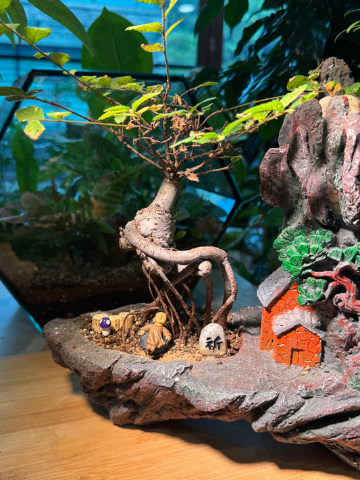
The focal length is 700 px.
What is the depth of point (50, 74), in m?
0.595
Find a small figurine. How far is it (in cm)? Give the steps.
Pixel: (155, 335)
Endpoints: (150, 354), (162, 312)
Apparent size = √((162 - 150)² + (354 - 312)²) = 44 px
Actual size ≈ 3.3 cm
Distance from the camera = focal length · actual size / apparent size = 700 · 3.3 / 44 = 52.5 cm
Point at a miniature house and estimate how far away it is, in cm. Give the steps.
Pixel: (288, 323)
Endpoints: (269, 276), (305, 366)
Apparent size = √((305 - 269)² + (366 - 276)²) = 97 px
Actual size ≈ 7.0 cm
Distance from the camera = focal length · actual size / apparent size = 700 · 7.0 / 97 = 50.5 cm
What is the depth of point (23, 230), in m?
0.629
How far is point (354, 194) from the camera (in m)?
0.439
